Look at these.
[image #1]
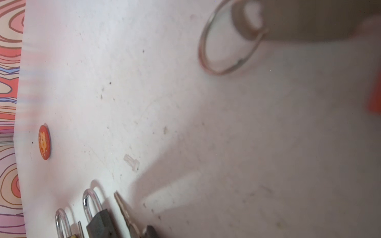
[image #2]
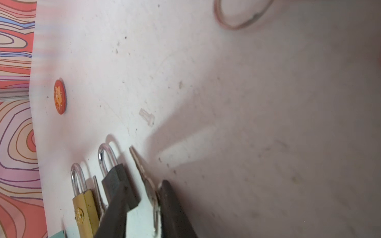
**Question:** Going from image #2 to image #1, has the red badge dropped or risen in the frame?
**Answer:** dropped

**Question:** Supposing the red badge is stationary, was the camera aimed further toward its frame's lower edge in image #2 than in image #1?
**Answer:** yes

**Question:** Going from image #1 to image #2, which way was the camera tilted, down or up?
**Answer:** down

